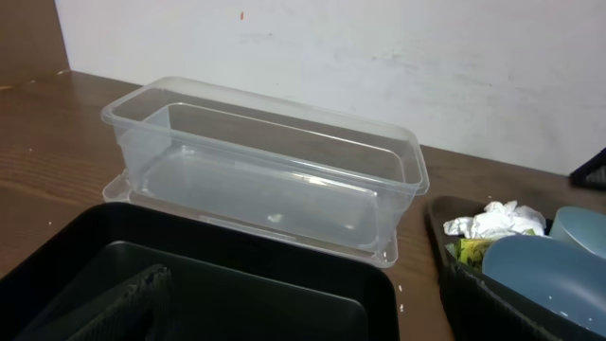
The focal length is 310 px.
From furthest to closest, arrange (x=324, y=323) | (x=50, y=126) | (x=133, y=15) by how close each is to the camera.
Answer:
(x=133, y=15), (x=50, y=126), (x=324, y=323)

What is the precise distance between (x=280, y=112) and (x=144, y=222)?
0.201 metres

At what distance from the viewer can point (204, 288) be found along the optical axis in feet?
0.873

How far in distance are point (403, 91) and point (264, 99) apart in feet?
0.981

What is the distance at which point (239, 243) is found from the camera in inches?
10.84

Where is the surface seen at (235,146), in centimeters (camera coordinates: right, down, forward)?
(-6.4, -2.3, 28.4)

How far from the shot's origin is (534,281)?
0.320 metres

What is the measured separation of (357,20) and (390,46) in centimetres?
7.3

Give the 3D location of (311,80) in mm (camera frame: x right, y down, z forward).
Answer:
(11, -171, 577)

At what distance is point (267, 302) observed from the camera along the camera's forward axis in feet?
0.870

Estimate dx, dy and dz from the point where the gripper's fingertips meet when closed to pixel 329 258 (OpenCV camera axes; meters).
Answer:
(0.022, 0.042, 0.173)

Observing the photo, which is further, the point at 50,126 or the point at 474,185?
the point at 474,185

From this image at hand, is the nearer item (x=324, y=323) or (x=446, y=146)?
(x=324, y=323)

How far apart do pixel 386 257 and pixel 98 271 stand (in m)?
0.273

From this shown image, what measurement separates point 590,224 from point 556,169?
288 mm

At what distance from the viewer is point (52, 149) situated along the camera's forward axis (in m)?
0.401

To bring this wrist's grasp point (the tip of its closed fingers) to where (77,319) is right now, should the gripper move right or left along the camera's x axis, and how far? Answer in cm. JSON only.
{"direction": "left", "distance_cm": 4.6}

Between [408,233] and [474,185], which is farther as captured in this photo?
[474,185]

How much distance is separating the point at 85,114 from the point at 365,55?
477mm

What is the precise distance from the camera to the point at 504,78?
535 mm

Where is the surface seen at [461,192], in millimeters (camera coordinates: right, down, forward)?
(247, 34, 484)

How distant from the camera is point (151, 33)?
0.568 metres

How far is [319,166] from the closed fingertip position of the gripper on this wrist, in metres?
0.187

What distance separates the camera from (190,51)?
1.891ft

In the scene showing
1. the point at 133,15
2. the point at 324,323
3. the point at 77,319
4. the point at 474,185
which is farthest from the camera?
the point at 133,15

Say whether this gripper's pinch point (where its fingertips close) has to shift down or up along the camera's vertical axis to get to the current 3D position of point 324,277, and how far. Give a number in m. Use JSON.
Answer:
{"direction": "down", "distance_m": 0.062}

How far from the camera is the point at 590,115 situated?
550 mm
